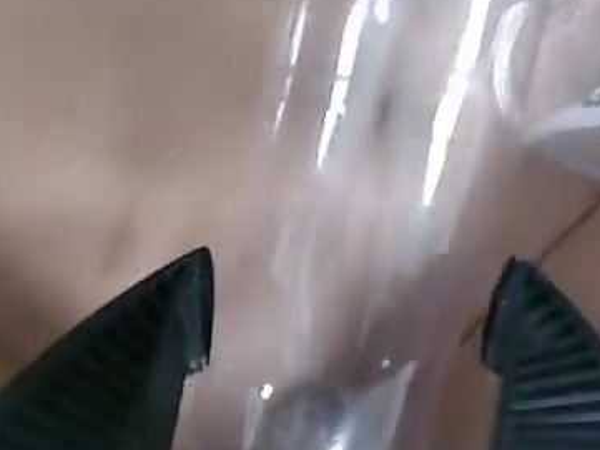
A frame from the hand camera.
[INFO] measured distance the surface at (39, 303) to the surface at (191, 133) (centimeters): 4.8
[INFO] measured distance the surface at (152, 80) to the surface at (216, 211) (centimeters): 3.0
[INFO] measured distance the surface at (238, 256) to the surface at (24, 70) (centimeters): 5.7
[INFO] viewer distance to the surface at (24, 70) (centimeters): 14.7
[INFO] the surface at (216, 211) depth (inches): 6.1
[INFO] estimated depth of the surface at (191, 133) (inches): 6.0
